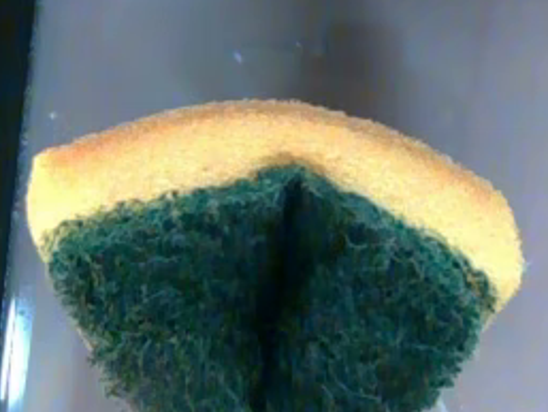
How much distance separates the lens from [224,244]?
74 mm

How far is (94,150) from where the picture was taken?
7.8 centimetres

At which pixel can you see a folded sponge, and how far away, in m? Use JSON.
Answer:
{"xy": [280, 317], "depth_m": 0.077}

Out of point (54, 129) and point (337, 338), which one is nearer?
point (337, 338)

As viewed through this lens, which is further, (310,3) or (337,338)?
(310,3)

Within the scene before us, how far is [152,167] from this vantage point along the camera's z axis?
7.4cm

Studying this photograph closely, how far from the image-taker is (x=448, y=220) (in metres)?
0.076

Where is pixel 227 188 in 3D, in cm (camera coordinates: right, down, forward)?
(-0.5, -0.2, 7.3)

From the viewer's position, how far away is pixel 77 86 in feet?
0.645

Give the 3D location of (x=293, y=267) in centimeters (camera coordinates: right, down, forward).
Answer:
(0.2, 0.7, 7.7)

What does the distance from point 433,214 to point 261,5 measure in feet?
0.415

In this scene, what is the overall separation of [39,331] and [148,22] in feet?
0.327

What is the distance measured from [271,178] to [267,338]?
0.058 ft

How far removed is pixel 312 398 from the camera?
0.247 ft

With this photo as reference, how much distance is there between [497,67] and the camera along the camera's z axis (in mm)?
185

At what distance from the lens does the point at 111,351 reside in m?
0.073

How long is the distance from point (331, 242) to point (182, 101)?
129mm
